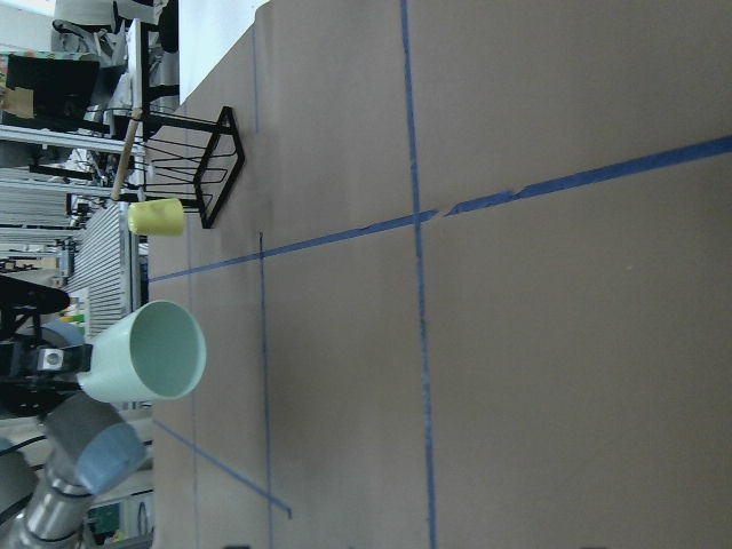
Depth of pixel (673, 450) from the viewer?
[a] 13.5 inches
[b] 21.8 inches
[a] 13.5 inches
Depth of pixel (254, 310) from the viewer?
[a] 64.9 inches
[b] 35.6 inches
[b] 35.6 inches
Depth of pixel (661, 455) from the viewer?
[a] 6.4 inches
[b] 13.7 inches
[b] 13.7 inches
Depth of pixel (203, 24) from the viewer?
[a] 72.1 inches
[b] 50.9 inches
[b] 50.9 inches
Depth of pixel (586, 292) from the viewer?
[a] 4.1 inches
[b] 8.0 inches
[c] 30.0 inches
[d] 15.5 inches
[d] 15.5 inches
